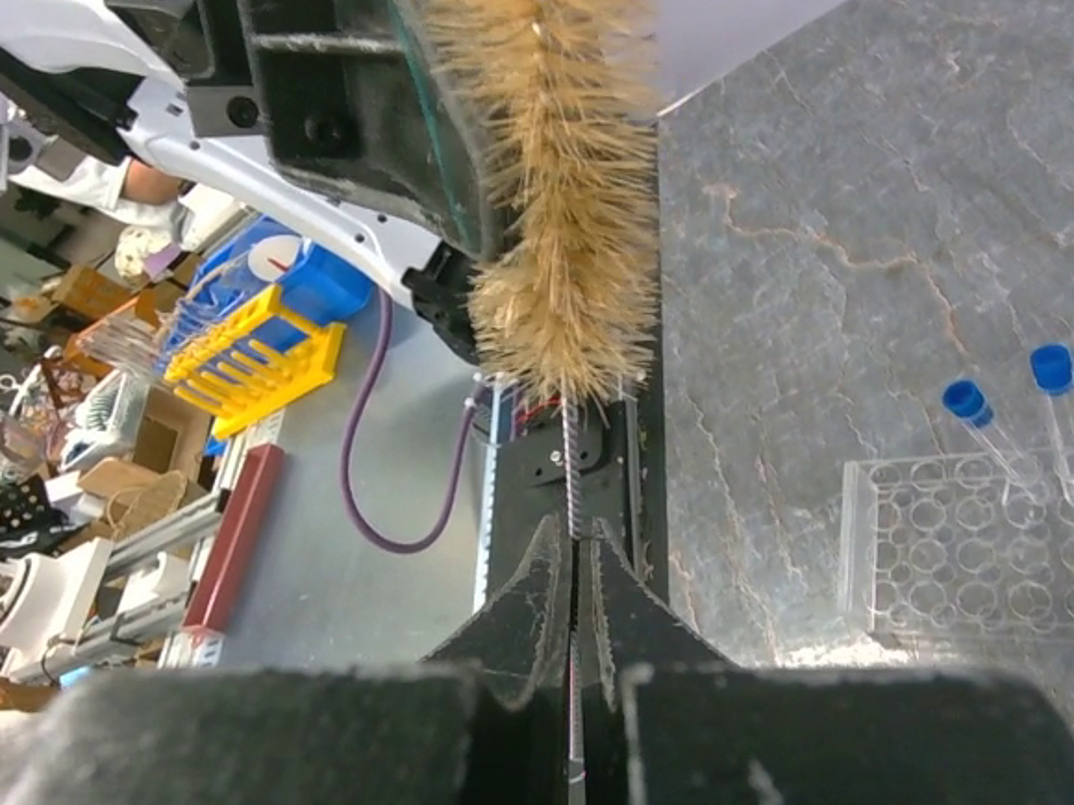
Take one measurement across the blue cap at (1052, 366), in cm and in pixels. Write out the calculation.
True size ≈ 1.8 cm
Opposite edges: (1047, 344), (1059, 393)
Size in pixels = √((1059 - 1047)² + (393 - 344)²) = 50 px
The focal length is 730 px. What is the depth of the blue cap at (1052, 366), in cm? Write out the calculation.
Distance = focal length · true size / size in pixels = 730 · 1.8 / 50 = 26.3 cm
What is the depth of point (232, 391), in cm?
87.1
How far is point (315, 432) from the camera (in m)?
0.771
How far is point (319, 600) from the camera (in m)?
0.628
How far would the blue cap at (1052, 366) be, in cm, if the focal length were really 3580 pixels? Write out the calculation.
Distance = focal length · true size / size in pixels = 3580 · 1.8 / 50 = 128.9 cm
